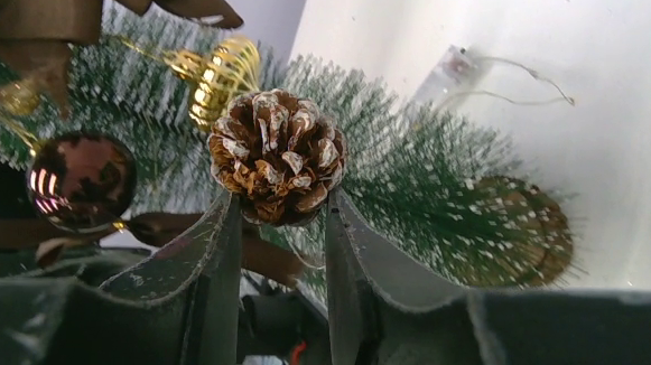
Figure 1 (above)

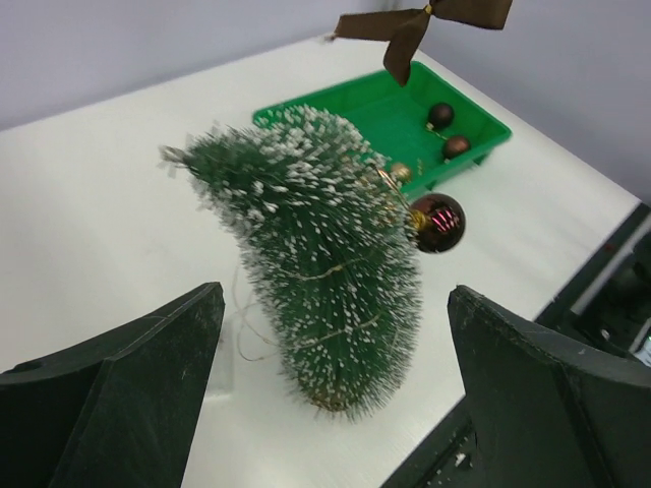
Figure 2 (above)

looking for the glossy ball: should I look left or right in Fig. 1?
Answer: left
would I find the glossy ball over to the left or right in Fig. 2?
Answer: right
